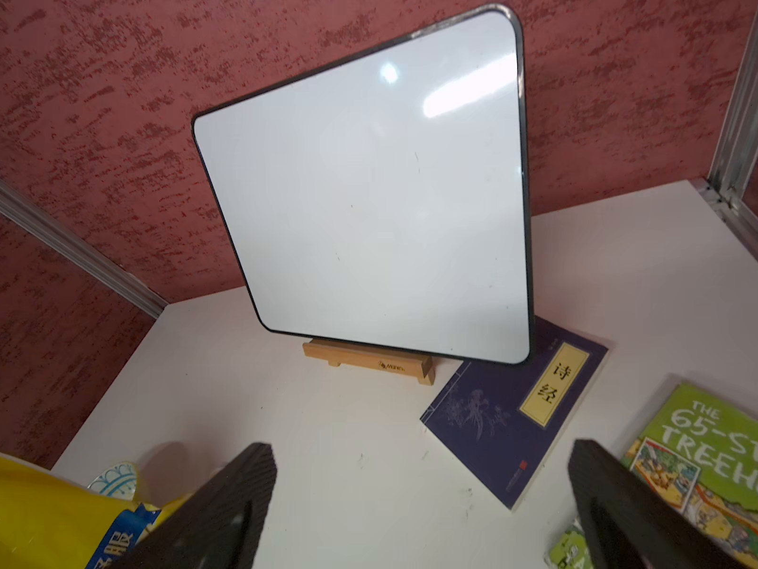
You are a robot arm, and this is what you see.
Relative to the dark blue book near [497, 413], where is the wooden easel near [411, 364] along the camera's left/right, up/down and forward/back axes?
A) 9.4 centimetres left / 4.5 centimetres up / 2.1 centimetres forward
B) 9.4 centimetres right / 4.5 centimetres up / 2.1 centimetres forward
C) 9.4 centimetres left / 4.5 centimetres down / 2.1 centimetres forward
D) 9.4 centimetres right / 4.5 centimetres down / 2.1 centimetres forward
=> A)
With the gripper camera view in mind, would the dark blue book be wider than 30 centimetres?
A) Yes
B) No
=> B)
